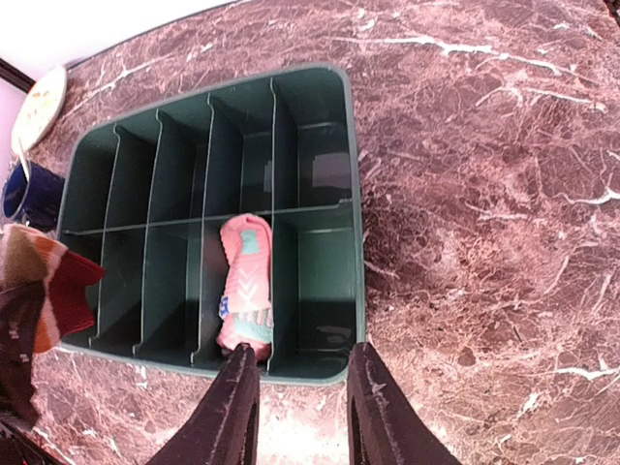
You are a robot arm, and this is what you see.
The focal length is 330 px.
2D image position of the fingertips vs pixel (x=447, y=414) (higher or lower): higher
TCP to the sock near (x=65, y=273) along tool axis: 0.10 m
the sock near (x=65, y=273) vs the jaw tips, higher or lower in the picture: higher
